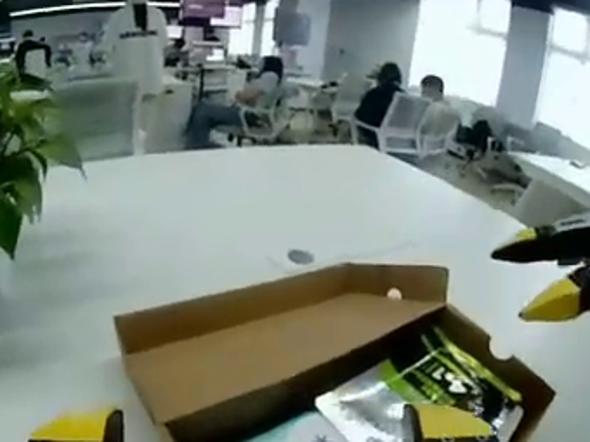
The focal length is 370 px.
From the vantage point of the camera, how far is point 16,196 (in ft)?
0.966

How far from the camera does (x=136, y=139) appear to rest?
1682mm

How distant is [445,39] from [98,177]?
5.949 metres

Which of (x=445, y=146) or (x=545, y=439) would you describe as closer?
(x=545, y=439)

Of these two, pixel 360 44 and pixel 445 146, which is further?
pixel 360 44

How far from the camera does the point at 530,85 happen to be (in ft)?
13.691

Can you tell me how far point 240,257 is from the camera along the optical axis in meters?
0.537

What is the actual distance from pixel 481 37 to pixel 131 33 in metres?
4.913

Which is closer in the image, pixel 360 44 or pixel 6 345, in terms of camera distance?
pixel 6 345

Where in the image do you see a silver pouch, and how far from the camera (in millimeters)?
[375,418], 240 millimeters

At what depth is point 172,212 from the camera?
638mm

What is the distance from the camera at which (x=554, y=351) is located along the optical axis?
1.387ft

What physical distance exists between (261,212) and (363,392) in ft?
1.531

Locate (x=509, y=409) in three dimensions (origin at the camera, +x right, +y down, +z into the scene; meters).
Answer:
(0.194, 0.158, 0.252)

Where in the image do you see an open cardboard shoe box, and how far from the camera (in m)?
(255, 342), 0.321 m

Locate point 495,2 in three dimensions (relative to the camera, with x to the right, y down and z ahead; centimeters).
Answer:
(311.5, -334.7, 425.0)

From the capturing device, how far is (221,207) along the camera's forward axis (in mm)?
683

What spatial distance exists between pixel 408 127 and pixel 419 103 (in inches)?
9.41

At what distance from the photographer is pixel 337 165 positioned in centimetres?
103.3
